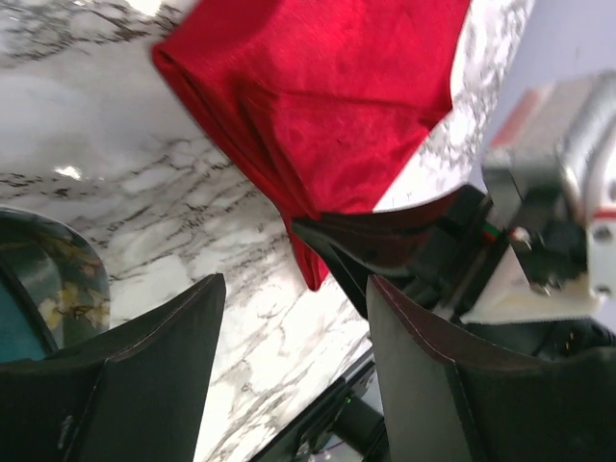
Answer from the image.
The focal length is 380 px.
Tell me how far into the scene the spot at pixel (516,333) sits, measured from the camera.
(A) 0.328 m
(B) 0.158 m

B

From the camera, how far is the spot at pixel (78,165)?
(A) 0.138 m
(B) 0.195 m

A

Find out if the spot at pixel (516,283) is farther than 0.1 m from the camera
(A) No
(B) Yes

B

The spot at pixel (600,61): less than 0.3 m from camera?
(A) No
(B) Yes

A

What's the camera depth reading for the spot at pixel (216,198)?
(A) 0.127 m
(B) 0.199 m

B

